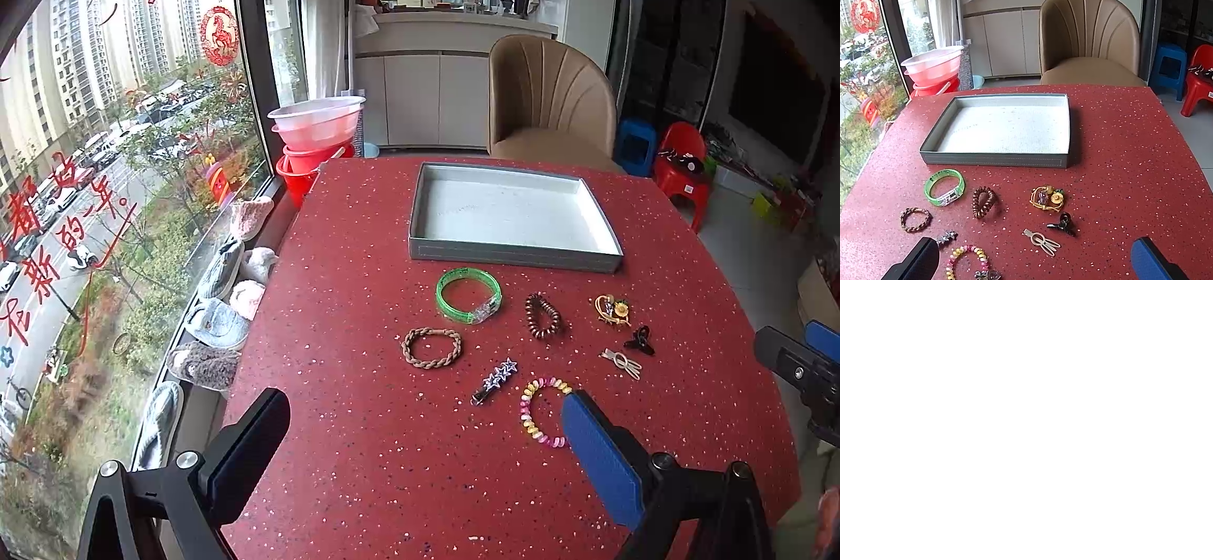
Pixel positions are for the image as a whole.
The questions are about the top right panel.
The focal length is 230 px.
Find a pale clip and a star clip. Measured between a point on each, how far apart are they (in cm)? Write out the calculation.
Pale clip: pixel (1042, 242), depth ≈ 31.6 cm
Star clip: pixel (945, 238), depth ≈ 31.9 cm
Offset in the image plane ≈ 14.6 cm
Depth offset = 31.9 - 31.6 = 0.3 cm
Straight-line distance = sqrt(offset in the image plane^2 + depth offset^2) = sqrt(14.6^2 + 0.3^2) = 14.6 cm
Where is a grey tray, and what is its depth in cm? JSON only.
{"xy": [996, 160], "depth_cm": 41.1}
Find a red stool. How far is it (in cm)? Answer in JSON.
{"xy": [1202, 91], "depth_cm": 125.3}
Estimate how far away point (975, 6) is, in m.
1.336
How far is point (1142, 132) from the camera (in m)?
0.476
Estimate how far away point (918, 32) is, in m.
1.325
